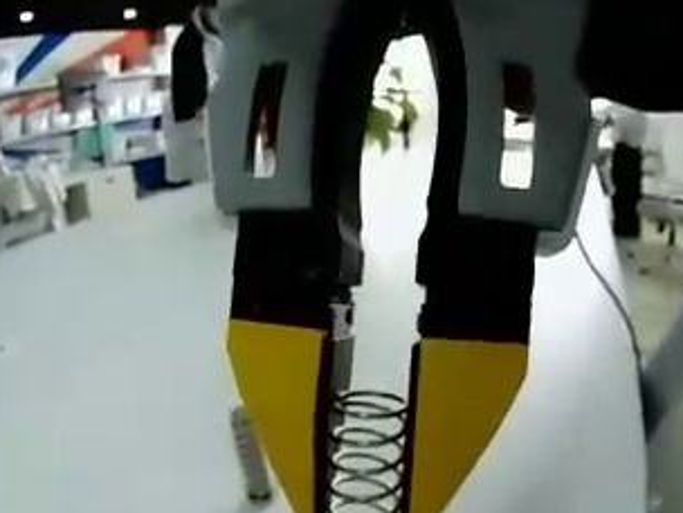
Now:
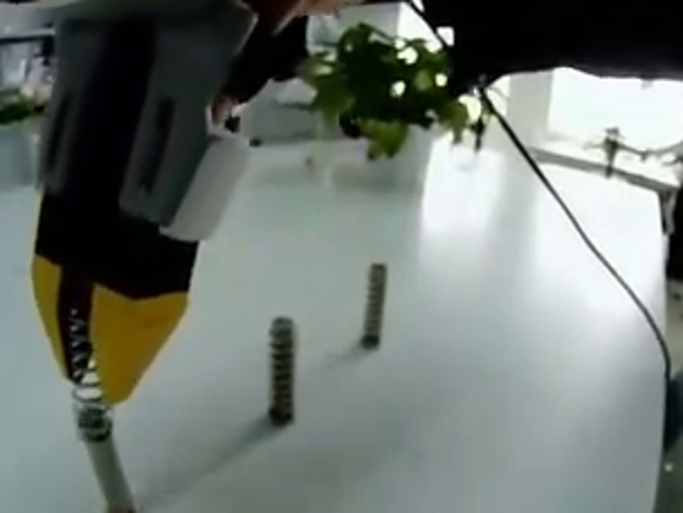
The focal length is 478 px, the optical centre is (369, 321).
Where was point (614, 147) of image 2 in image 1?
hidden
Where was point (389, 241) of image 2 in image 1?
hidden
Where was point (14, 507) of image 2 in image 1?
out of view
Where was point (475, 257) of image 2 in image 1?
hidden
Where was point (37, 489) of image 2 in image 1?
out of view
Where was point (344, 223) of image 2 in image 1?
hidden
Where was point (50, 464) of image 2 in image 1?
out of view
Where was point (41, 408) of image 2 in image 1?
out of view
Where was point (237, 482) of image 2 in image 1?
out of view
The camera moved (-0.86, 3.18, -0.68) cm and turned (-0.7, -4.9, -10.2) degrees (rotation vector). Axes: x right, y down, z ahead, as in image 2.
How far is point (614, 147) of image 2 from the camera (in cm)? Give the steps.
In image 1: hidden, so can't triangulate
Depth by eye ≈ 327.2 cm
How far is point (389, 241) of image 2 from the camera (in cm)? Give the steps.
In image 1: hidden, so can't triangulate
Depth by eye ≈ 57.9 cm
